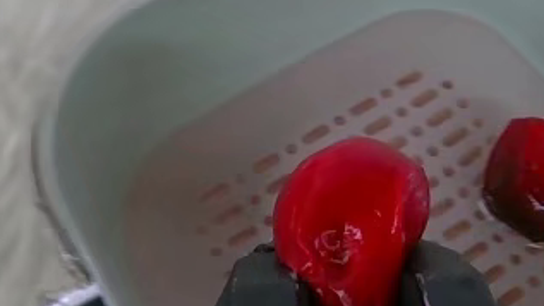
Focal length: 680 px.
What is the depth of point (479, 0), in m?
0.189
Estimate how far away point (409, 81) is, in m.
0.202
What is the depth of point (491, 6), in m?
0.189
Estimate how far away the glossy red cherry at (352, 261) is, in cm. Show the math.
Actual span ≈ 1.6 cm
Edges: (273, 239), (400, 275)
Apparent span = √((400 - 273)² + (275 - 239)²) = 132 px
Depth = focal length × actual span / apparent span = 680 × 1.6 / 132 = 8.2 cm
